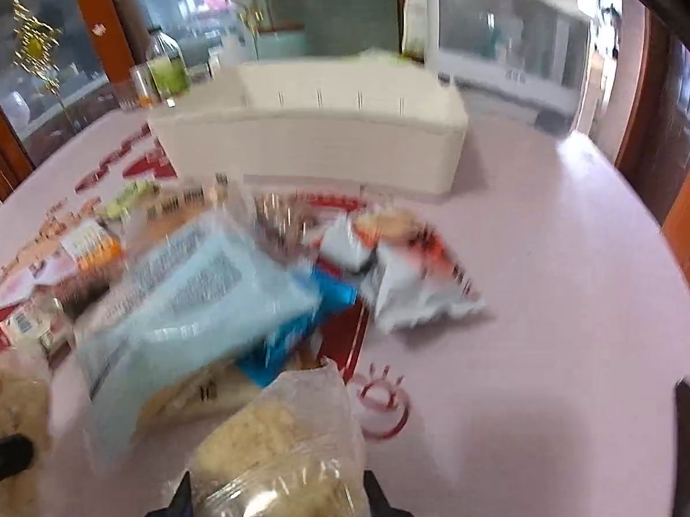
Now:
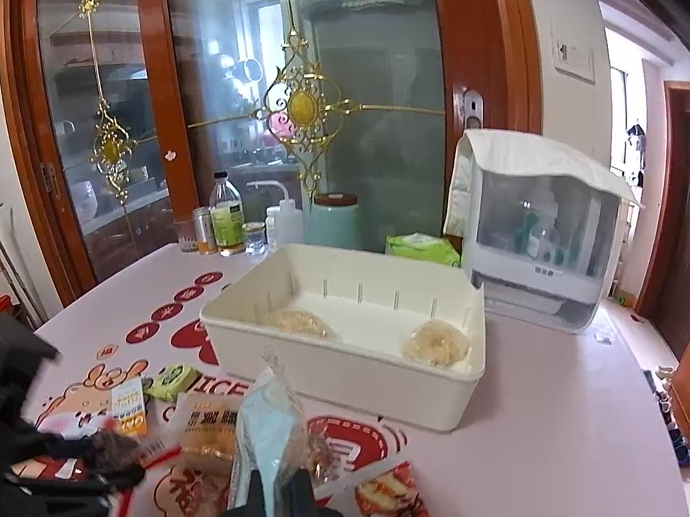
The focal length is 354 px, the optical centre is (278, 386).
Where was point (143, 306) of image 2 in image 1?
[89, 162]
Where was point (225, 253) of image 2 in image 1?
[170, 101]
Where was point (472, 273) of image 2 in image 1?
[438, 74]
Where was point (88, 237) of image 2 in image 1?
[26, 141]
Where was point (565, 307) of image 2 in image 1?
[542, 117]
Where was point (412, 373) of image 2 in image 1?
[391, 126]
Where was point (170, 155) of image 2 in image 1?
[99, 29]
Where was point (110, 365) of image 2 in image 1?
[60, 214]
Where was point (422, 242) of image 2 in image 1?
[381, 55]
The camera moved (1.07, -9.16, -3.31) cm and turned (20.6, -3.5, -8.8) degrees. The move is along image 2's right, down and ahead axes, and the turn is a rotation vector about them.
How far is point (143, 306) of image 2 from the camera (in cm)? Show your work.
Match in image 1: (89, 162)
Lens distortion: too large to triangulate
Depth by eye ≈ 61.9 cm
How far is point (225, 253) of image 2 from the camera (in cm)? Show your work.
Match in image 1: (170, 101)
Lens distortion: too large to triangulate
Depth by eye ≈ 76.3 cm
